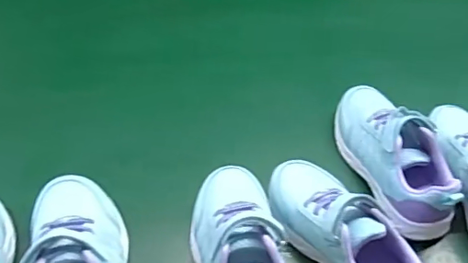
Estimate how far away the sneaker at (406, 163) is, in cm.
57.7
